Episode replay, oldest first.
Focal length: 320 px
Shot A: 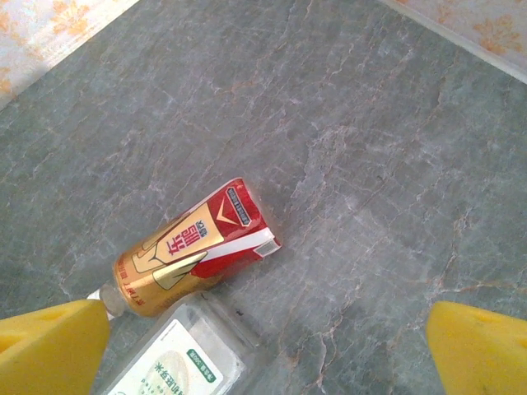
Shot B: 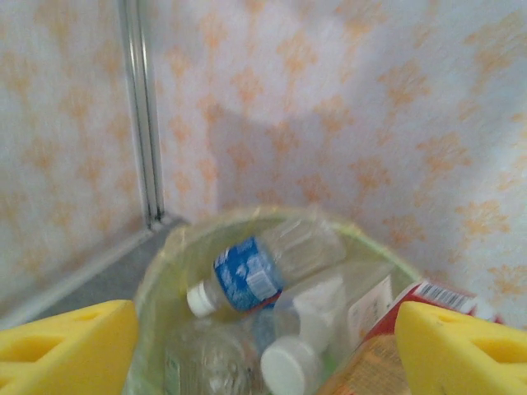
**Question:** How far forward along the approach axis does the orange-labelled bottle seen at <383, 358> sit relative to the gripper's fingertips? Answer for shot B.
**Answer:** 5.7 centimeters.

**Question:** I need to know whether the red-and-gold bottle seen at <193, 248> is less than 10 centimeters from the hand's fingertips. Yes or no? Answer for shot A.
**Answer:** No.

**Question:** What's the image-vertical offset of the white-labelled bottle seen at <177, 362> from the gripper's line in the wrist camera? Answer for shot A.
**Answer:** About 15.0 centimeters down.

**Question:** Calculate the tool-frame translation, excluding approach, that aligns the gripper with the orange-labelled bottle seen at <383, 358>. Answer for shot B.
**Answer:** 6.7 centimeters to the right and 9.4 centimeters down should do it.

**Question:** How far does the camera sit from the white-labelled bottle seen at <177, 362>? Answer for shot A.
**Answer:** It's roughly 24.5 centimeters from the lens.

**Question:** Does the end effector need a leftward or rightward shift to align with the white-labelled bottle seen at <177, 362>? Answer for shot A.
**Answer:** Confirmed: left.

